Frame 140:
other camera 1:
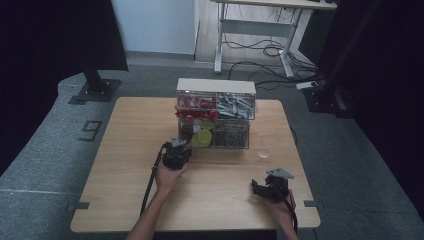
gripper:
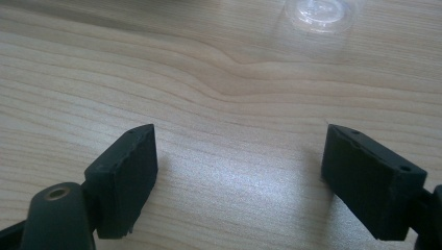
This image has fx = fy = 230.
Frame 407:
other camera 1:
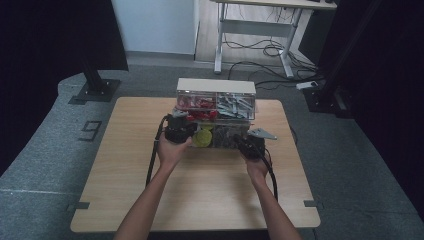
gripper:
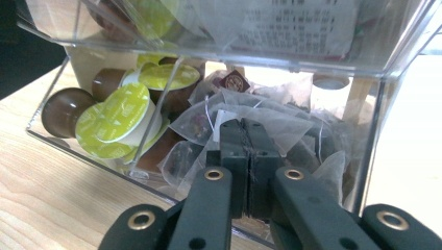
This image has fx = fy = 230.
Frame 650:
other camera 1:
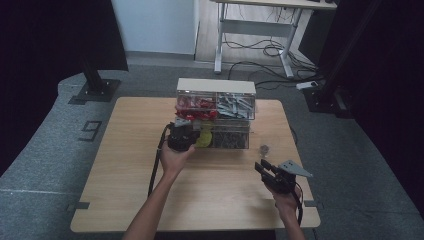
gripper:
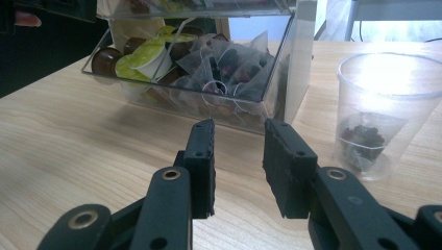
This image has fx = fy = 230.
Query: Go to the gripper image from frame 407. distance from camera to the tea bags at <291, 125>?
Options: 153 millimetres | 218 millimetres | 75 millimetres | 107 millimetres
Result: 153 millimetres
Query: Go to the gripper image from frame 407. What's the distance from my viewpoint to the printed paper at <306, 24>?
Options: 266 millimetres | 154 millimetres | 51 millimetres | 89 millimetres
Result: 89 millimetres
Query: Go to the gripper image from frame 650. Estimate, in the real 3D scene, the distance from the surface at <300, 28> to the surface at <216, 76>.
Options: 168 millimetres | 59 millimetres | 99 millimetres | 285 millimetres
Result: 99 millimetres
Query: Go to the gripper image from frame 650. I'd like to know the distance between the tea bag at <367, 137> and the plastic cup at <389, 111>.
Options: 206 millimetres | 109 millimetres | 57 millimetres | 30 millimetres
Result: 30 millimetres
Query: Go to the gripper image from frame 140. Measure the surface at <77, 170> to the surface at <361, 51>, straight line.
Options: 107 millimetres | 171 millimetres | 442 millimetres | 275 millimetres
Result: 171 millimetres
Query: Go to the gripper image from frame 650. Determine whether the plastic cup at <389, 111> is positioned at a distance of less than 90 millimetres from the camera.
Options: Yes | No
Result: No
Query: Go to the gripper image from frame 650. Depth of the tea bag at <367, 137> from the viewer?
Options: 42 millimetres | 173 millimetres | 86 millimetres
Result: 173 millimetres
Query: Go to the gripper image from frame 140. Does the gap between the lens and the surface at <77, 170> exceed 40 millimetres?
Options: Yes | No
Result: Yes
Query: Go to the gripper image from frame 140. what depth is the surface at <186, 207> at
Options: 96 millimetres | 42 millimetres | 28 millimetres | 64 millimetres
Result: 96 millimetres
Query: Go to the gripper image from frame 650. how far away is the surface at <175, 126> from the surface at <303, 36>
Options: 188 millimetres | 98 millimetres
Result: 188 millimetres
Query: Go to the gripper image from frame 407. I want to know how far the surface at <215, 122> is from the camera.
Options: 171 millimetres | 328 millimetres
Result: 171 millimetres
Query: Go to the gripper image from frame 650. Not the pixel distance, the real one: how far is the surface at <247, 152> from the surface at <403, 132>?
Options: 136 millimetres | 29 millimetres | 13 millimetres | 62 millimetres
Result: 136 millimetres
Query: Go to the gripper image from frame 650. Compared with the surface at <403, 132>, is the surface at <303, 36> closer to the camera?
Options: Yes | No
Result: No
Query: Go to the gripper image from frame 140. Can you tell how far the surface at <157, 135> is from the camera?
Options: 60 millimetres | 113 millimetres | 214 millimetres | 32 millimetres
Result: 113 millimetres
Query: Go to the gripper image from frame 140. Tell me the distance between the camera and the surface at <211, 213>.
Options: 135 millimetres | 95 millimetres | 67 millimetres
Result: 95 millimetres
